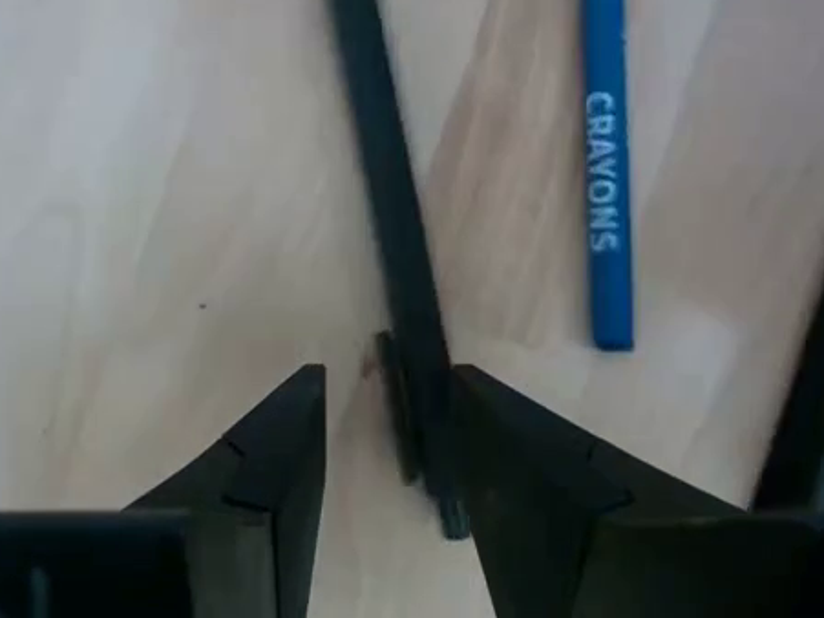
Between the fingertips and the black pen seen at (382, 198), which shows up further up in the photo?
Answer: The black pen seen at (382, 198).
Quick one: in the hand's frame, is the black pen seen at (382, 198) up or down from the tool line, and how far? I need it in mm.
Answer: 33 millimetres up.
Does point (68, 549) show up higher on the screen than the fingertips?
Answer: No.
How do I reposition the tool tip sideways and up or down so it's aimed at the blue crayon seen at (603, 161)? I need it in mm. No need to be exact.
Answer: 44 millimetres right, 40 millimetres up.
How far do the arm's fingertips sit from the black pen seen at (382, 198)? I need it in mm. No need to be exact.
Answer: 38 millimetres.
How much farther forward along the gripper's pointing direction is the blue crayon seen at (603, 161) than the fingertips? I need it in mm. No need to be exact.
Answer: 22 millimetres.
